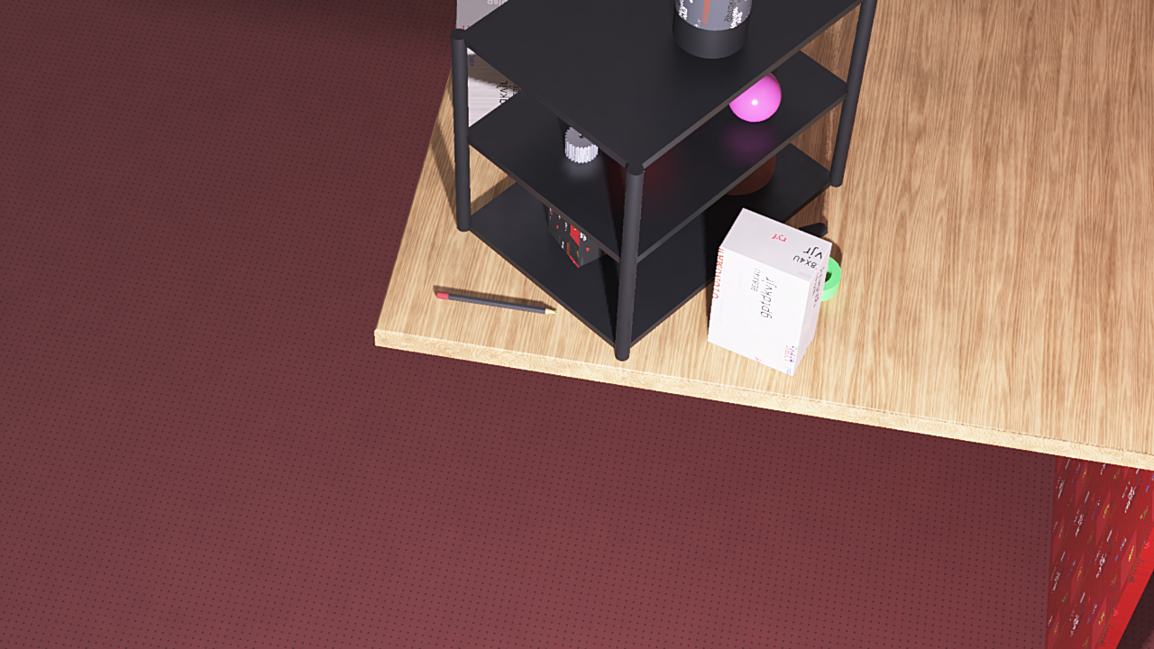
Operator: Estimate the real-world distance between the pencil at <493, 303> and the ball at <758, 100>.
Robot: 0.36 metres.
Operator: What's the distance between the box at <768, 291> and the gear at <579, 147>?
Robot: 0.25 metres.
Operator: what is distance of point <694, 245> to the camera
Robot: 2.39 metres.
Operator: What's the as-the-crow-flies distance from point <788, 84> to point <694, 196>?
Robot: 0.19 metres.
Operator: distance from point <219, 270> to point <668, 171>?
Robot: 1.25 metres.
